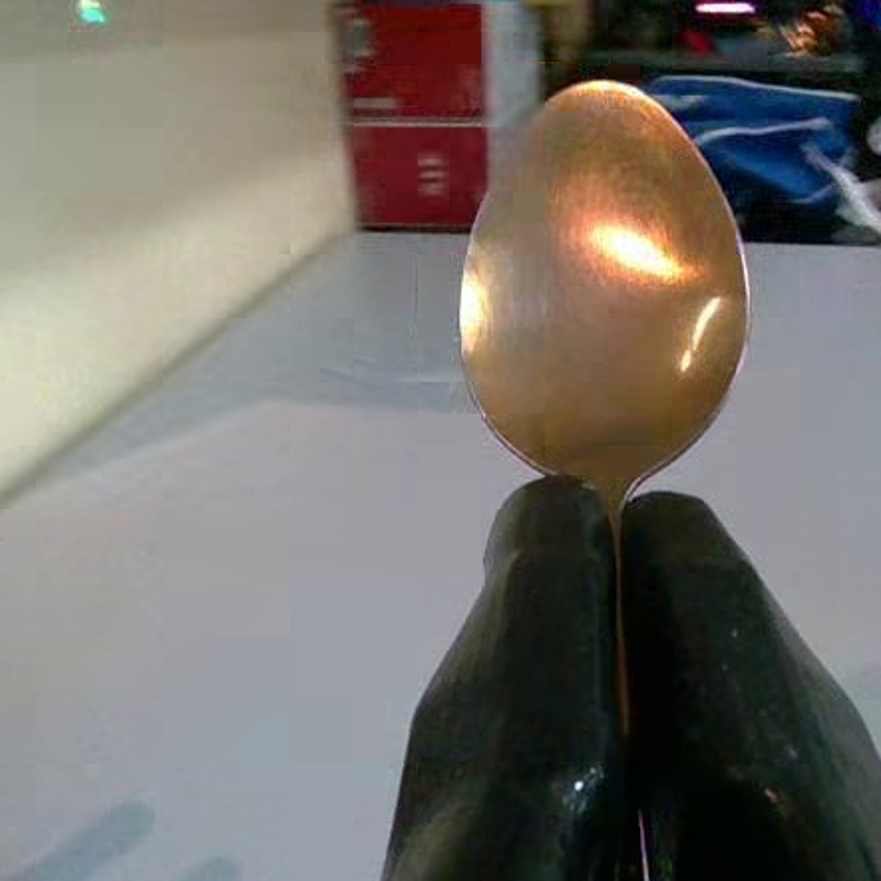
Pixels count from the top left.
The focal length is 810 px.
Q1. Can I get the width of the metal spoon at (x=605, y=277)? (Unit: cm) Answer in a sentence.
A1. To grasp the metal spoon at (x=605, y=277), the gripper must open about 4.4 centimetres.

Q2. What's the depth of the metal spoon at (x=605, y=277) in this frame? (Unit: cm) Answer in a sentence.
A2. From the viewpoint of this photo, the metal spoon at (x=605, y=277) is 11.5 centimetres away.

